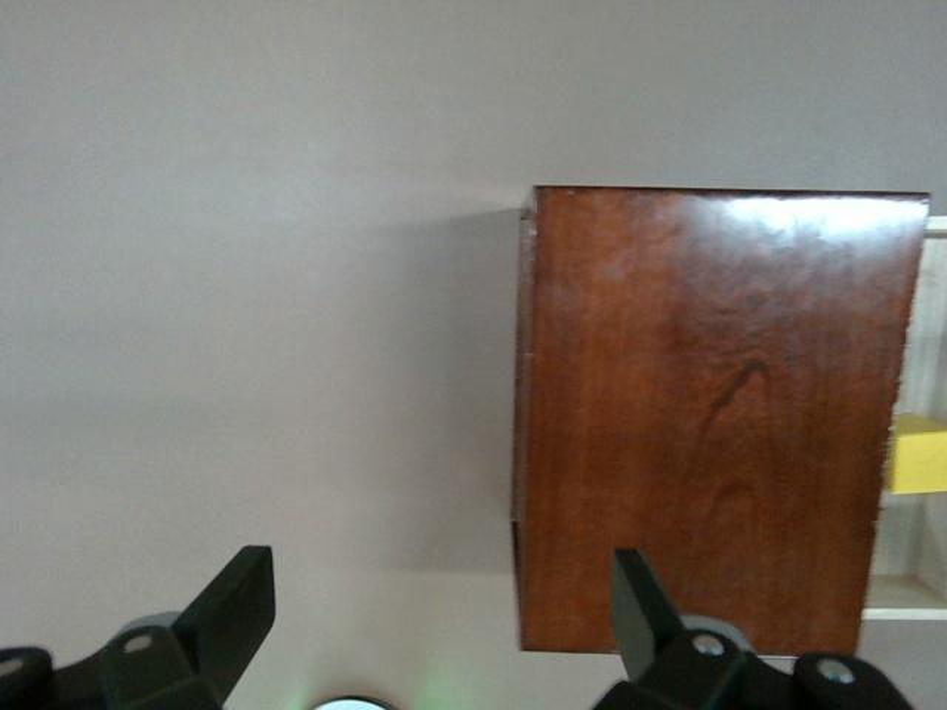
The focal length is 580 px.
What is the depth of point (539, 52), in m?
0.554
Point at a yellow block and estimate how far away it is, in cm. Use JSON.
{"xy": [919, 451], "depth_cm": 43.7}
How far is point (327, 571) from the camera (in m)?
0.665
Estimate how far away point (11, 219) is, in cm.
59.8
